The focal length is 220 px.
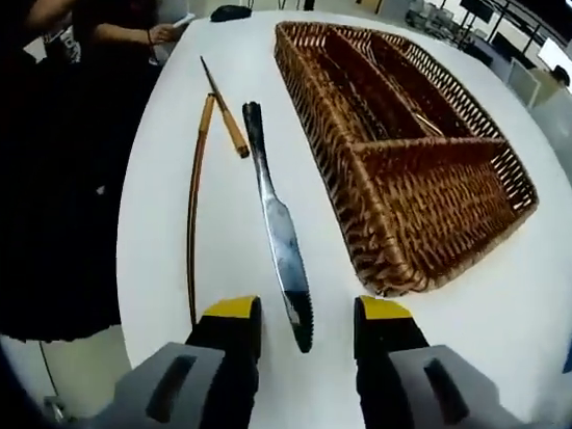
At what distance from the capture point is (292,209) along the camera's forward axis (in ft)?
0.55

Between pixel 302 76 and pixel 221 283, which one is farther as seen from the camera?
pixel 302 76

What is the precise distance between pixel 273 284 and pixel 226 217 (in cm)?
6.0

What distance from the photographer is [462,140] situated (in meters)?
0.15

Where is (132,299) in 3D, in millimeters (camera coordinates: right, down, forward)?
(-121, 68, 132)

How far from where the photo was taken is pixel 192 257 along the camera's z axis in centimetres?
14.9

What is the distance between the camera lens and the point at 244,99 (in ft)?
0.72

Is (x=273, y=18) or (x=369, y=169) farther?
(x=273, y=18)

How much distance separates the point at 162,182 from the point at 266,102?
13.7cm

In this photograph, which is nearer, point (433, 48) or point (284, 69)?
point (284, 69)

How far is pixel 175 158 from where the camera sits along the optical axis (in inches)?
7.20

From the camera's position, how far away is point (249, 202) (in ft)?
0.55

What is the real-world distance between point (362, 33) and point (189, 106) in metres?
0.29

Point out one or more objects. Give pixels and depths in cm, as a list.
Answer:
- table knife (280, 231): 16.1 cm
- wicker cutlery basket (448, 182): 17.9 cm
- white table (226, 255): 15.2 cm

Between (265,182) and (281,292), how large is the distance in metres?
0.09

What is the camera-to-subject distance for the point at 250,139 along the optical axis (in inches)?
7.61

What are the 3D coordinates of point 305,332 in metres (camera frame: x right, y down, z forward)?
(0.011, 0.080, 0.132)

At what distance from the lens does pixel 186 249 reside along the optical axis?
0.15 meters
